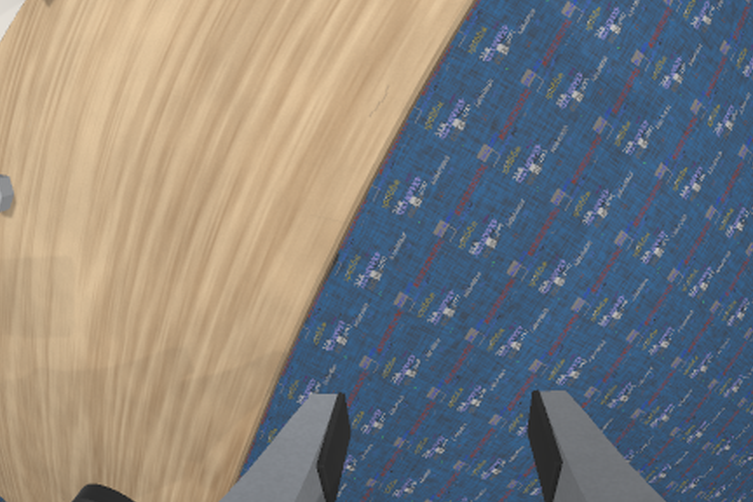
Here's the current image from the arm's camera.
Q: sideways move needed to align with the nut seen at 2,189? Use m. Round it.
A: Estimate: 0.24 m left.
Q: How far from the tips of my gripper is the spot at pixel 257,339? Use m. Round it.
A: Close to 0.13 m.
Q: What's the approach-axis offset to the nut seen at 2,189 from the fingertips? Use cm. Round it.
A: Around 9 cm forward.
